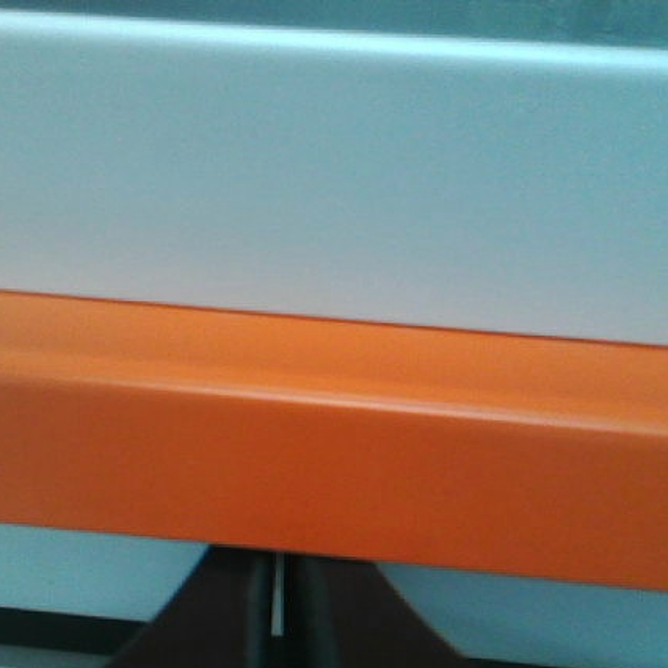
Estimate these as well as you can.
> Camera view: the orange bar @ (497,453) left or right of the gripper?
Right.
